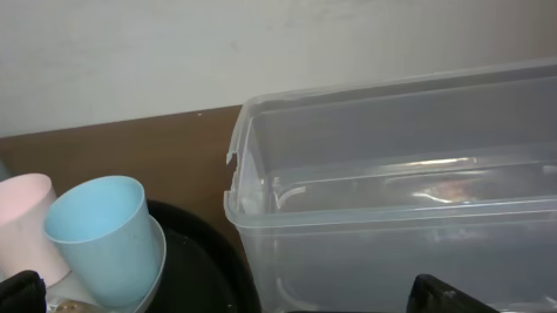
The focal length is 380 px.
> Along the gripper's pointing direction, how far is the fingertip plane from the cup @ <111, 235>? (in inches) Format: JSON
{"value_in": 5.3}
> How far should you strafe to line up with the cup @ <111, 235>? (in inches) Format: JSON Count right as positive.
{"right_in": -3.0}
